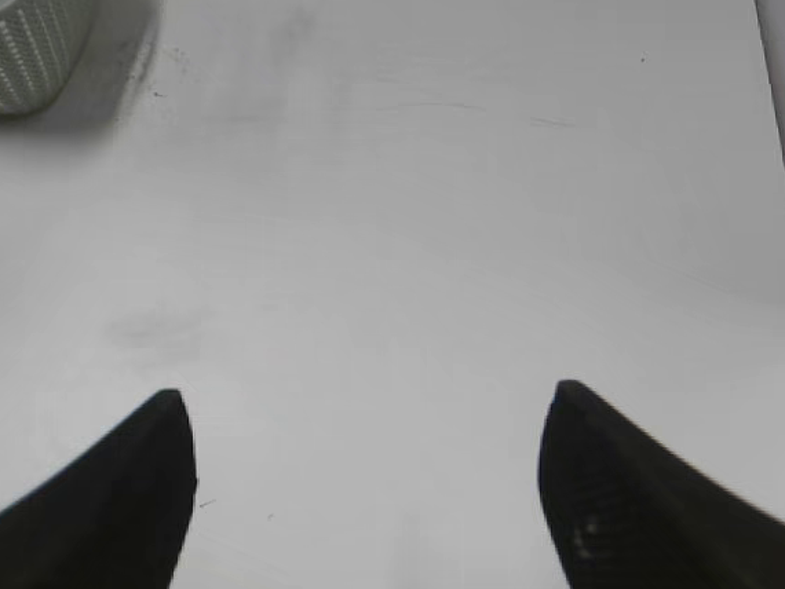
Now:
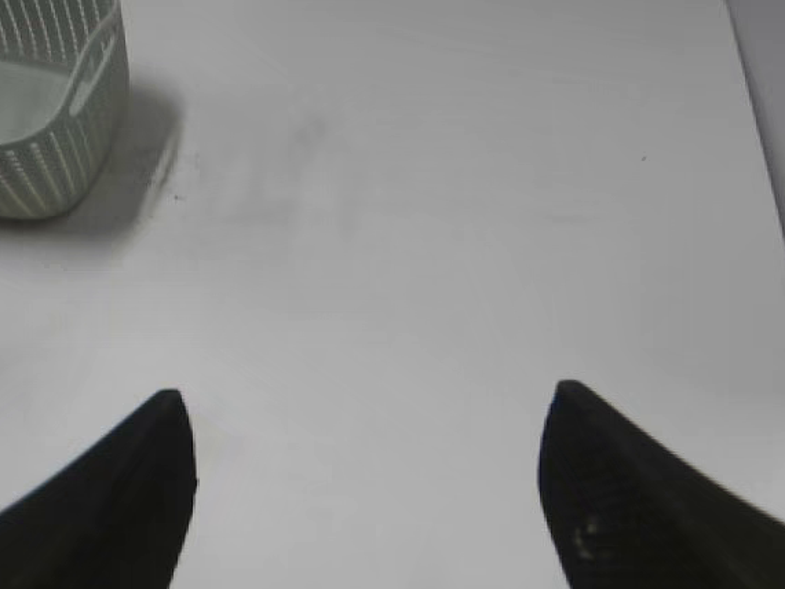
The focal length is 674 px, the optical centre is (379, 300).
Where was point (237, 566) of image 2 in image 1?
[228, 458]
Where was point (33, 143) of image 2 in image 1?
[1, 22]
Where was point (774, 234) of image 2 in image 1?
[773, 137]
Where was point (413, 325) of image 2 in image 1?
[404, 226]
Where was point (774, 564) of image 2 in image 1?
on the gripper
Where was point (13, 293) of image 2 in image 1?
out of view
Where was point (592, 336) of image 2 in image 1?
[586, 238]
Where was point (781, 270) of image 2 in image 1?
[778, 173]
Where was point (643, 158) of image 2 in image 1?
[643, 59]
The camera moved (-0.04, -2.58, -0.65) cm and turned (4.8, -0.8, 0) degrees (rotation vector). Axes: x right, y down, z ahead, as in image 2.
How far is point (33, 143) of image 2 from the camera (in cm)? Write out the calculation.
Match in image 1: (1, 22)
Lens distortion: small
With the camera's turn undone = (1, 22) rotated by (-4.8, 0.8, 0) degrees = (24, 88)
Shift in y = 88 − 143 = -55 px
Pixels from centre = 88 − 300 = -212 px
Depth = (focal length × move down − pixels from centre × move ahead) / shift = (674 × (-2.58) − (-212) × (-0.65)) / (-55) = (-1738.92 − 137.8) / (-55) = -1876.72 / (-55) = 34.1 cm
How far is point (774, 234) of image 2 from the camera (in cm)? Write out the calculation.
Match in image 1: (773, 137)
Lens distortion: small
With the camera's turn undone = (773, 137) rotated by (-4.8, 0.8, 0) degrees = (779, 195)
Shift in y = 195 − 234 = -39 px
Pixels from centre = 195 − 300 = -105 px
Depth = (focal length × move down − pixels from centre × move ahead) / shift = (674 × (-2.58) − (-105) × (-0.65)) / (-39) = (-1738.92 − 68.25) / (-39) = -1807.17 / (-39) = 46.3 cm
